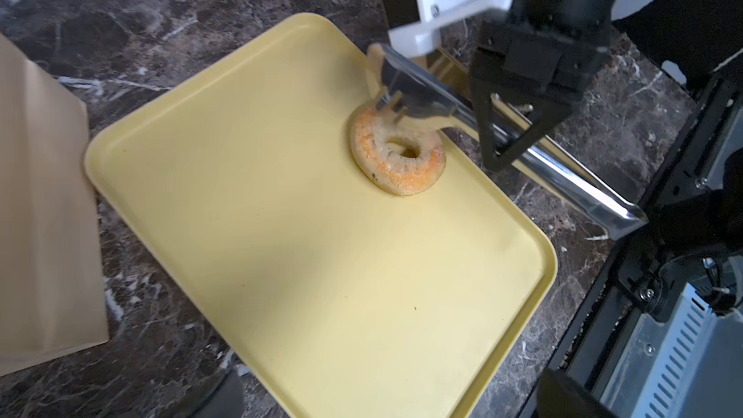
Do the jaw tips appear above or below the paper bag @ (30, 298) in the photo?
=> The jaw tips appear below the paper bag @ (30, 298) in the photo.
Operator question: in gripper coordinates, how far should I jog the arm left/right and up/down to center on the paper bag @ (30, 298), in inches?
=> Go 9.0 inches to the left and 1.8 inches down.
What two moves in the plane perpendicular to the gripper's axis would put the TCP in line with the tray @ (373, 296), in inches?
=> The alignment correction needed for the tray @ (373, 296) in the gripper's frame is 0.6 inches to the left and 4.1 inches down.
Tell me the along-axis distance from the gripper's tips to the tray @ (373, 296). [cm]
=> 15.7 centimeters or so.
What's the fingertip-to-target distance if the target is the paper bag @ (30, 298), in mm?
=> Roughly 249 millimeters.
